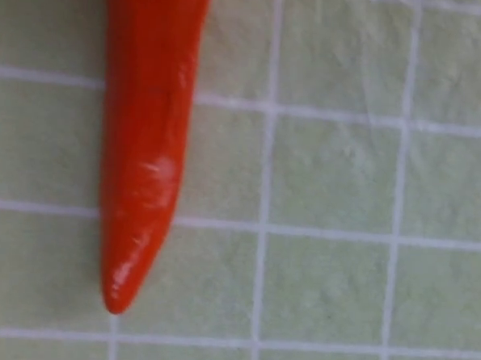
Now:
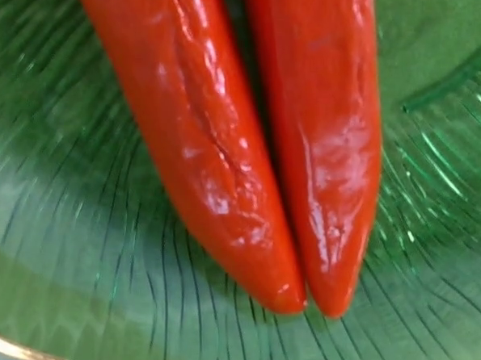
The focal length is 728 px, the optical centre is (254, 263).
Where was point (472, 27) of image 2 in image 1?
out of view
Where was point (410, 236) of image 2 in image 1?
out of view
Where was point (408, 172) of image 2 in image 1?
out of view
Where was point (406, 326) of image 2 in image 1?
out of view
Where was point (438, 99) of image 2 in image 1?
out of view
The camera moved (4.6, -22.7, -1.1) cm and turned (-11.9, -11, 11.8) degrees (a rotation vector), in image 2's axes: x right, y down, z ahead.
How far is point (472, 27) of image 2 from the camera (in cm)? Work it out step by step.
In image 1: out of view, so can't triangulate
Depth by eye ≈ 17.7 cm
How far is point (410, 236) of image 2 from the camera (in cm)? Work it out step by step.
In image 1: out of view, so can't triangulate
Depth by eye ≈ 19.1 cm
